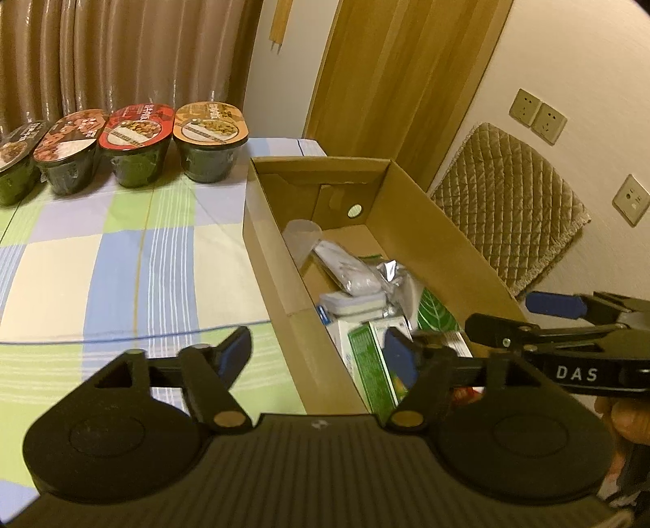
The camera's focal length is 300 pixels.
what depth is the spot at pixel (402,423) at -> 0.059 meters
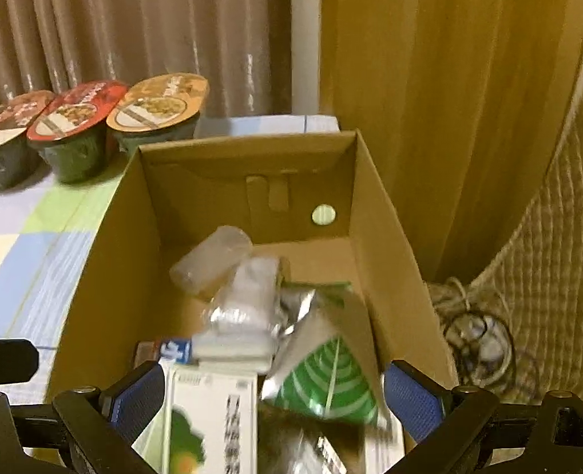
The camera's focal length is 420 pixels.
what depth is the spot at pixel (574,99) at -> 0.666 meters
